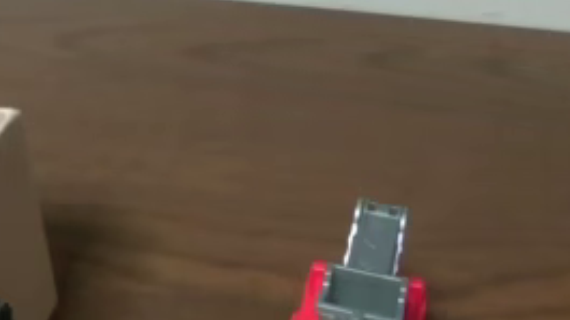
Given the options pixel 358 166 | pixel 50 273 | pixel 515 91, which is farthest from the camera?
pixel 515 91

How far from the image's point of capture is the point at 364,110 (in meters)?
0.473

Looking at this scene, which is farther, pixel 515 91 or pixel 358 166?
pixel 515 91

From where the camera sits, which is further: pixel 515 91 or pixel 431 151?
pixel 515 91

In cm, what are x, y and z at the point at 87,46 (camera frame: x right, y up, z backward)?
(-14.9, 8.7, -53.6)

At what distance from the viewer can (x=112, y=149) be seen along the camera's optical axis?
42.8 centimetres

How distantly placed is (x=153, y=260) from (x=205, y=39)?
0.802 ft

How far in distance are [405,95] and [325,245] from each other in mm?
168

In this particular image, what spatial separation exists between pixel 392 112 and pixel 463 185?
0.281 feet

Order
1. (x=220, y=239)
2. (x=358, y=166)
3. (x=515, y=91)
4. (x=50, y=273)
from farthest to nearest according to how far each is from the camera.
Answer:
(x=515, y=91), (x=358, y=166), (x=220, y=239), (x=50, y=273)

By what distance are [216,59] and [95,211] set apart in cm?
18.3

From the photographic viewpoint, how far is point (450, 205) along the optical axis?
0.393 metres

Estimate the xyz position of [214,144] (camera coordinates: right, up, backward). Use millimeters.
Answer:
(-42, 10, -435)

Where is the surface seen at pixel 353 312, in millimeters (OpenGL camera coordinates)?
(21, -45, -212)

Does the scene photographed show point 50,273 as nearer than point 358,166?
Yes

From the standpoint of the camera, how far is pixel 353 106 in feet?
1.569

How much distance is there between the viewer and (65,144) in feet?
1.412

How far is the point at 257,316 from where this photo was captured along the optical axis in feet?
1.068

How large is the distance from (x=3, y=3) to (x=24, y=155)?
35.8 centimetres

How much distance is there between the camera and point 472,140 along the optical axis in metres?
0.447

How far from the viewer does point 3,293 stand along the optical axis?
27.6 cm

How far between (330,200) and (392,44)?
0.208m

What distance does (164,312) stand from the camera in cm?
32.7
